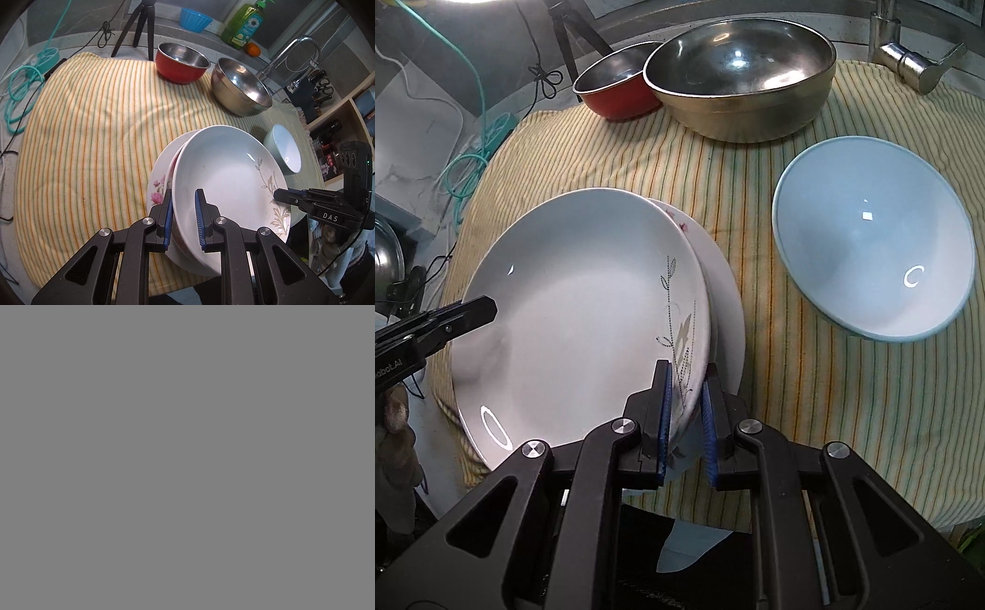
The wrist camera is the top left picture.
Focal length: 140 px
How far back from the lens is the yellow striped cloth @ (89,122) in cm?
16.4 cm.
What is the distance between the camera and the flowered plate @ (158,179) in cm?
14.3 cm.
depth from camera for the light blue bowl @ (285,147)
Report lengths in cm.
27.4 cm.
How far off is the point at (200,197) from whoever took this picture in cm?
10.5 cm.
